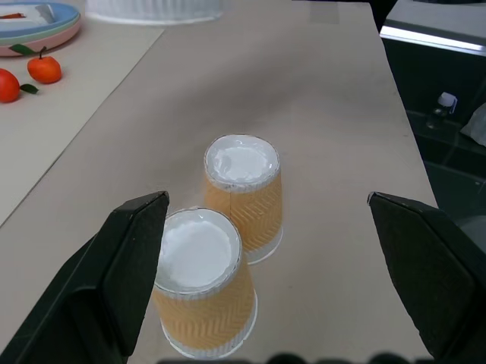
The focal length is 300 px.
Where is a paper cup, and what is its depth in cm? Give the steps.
Location: (241, 163)
Opposite edges: (205, 199), (282, 199)
Size in pixels = 282 - 205 = 77 px
Actual size ≈ 5.6 cm
Distance from the camera = focal length * actual size / size in pixels = 300 * 5.6 / 77 = 21.8 cm
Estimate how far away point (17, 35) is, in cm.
47.3
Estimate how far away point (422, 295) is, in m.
0.08
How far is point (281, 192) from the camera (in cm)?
22.4
